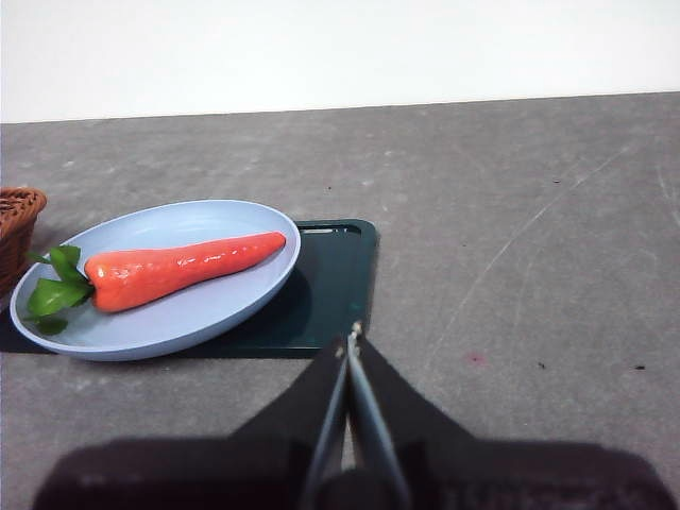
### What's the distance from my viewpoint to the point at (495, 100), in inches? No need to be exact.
28

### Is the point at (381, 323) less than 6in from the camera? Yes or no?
No

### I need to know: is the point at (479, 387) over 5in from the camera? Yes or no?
Yes

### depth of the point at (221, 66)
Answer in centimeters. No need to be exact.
74

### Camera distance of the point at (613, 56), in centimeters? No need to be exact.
66

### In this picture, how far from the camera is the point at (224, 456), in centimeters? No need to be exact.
5

